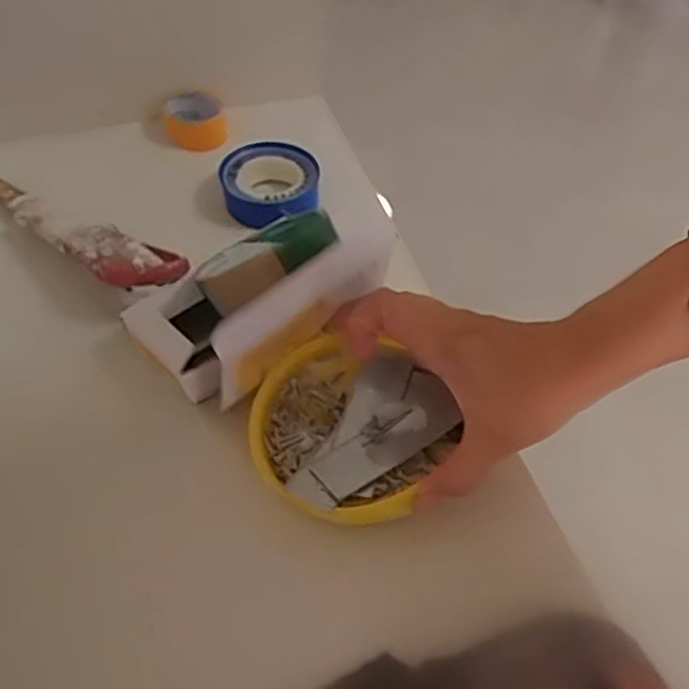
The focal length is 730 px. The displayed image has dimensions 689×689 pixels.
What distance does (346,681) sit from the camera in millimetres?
318

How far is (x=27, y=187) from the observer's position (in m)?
0.64

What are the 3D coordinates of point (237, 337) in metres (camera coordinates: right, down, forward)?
(-0.051, -0.003, 0.356)

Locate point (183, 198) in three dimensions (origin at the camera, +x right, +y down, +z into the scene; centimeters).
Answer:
(-14.9, -13.5, 70.2)

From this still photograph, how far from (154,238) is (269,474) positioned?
0.40 meters

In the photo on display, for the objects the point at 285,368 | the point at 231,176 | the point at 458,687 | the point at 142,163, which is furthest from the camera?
the point at 142,163

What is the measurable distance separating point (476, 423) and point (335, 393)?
97 mm

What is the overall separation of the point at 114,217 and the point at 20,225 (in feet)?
0.64

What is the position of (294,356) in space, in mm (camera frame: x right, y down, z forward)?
(-27, 7, 408)

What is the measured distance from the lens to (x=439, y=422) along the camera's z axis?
414 mm

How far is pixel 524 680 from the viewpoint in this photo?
312mm

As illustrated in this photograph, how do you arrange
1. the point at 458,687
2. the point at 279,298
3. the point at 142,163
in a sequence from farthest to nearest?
the point at 142,163, the point at 279,298, the point at 458,687

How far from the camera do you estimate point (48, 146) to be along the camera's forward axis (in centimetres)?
61.2

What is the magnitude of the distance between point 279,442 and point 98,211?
379 mm

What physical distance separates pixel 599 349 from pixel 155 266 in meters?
0.26

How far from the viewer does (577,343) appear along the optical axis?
1.109ft

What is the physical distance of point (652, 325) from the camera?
0.33 meters

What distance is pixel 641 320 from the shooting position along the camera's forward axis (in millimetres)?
329

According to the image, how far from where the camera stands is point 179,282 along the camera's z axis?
44.4 cm

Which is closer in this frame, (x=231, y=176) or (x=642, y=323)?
(x=642, y=323)

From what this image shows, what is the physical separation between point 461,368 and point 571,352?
52mm

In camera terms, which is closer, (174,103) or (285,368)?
(285,368)

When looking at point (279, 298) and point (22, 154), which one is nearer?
point (279, 298)
